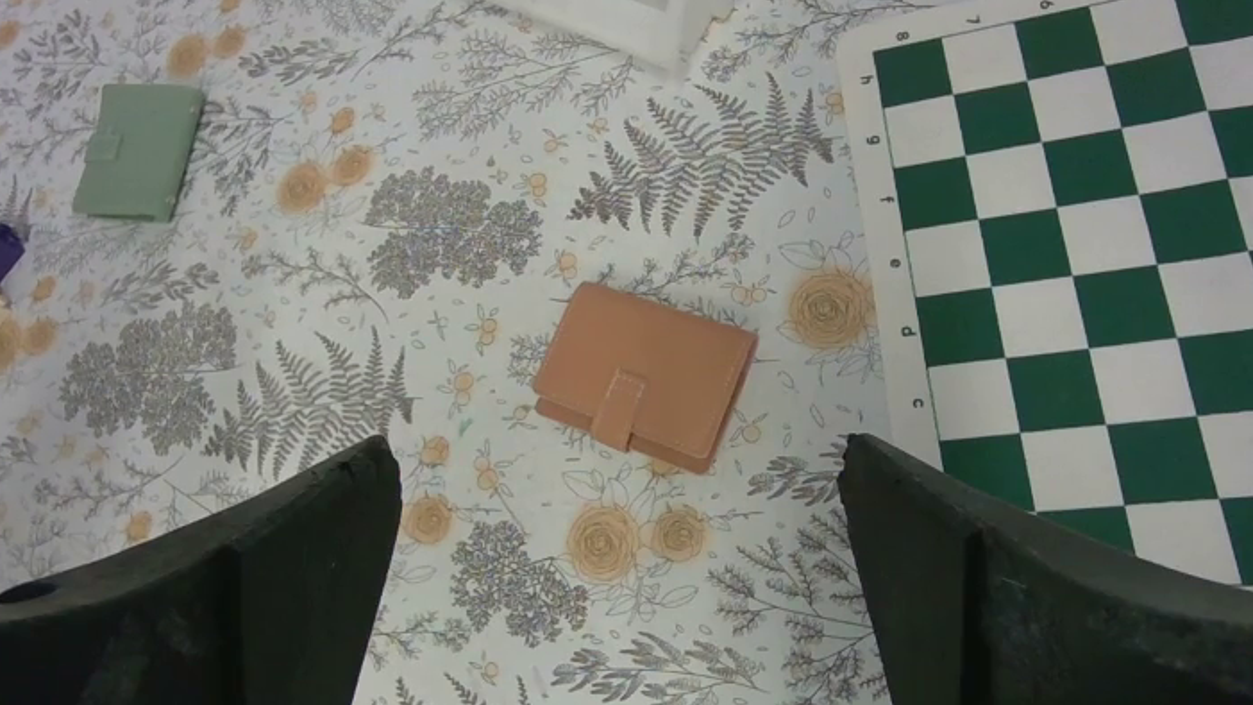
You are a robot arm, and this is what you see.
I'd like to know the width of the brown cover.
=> 10.5 centimeters.
